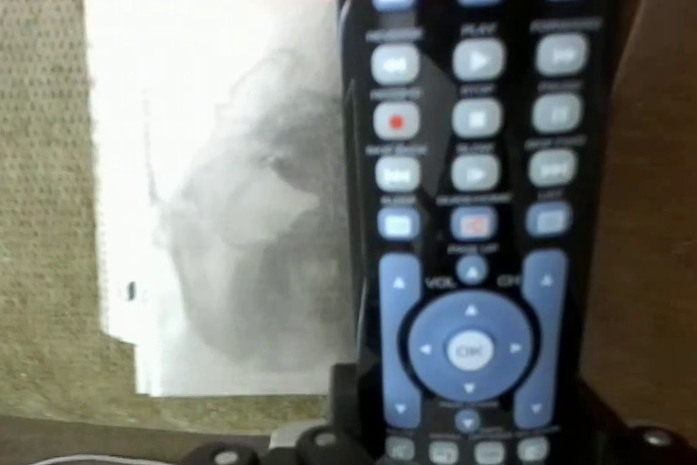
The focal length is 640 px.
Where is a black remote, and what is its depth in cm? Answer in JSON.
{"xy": [476, 76], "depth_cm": 11.2}
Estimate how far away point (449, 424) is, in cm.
14.1
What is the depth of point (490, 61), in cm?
11.1
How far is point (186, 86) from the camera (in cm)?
18.9
